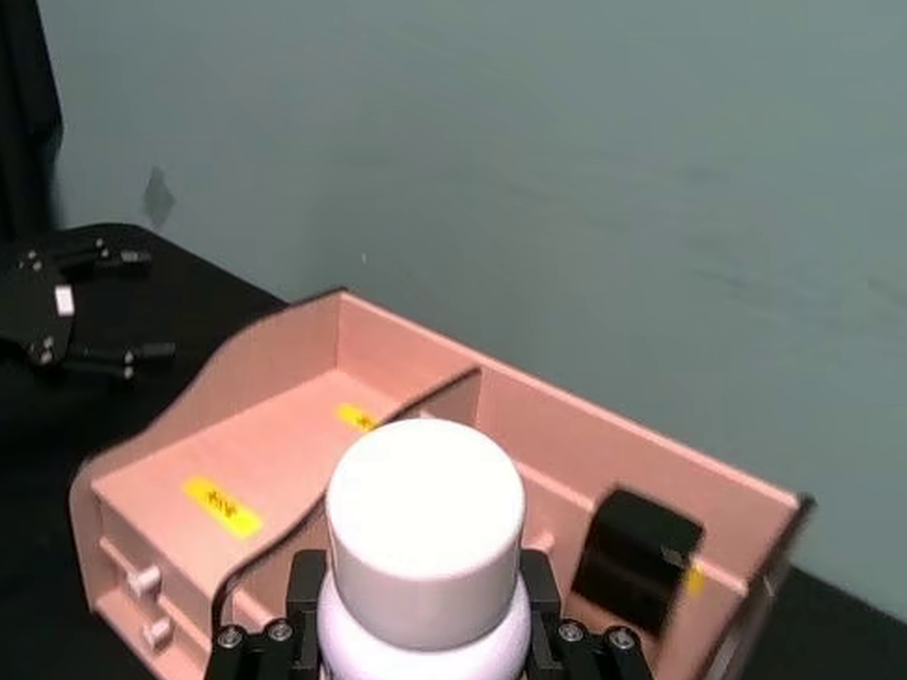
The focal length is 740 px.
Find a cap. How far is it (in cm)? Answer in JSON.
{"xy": [425, 492], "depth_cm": 12.4}
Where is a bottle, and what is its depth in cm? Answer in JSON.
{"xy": [421, 612], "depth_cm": 11.7}
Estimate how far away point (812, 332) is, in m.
0.43
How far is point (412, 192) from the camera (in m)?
0.60
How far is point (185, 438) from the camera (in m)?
0.39
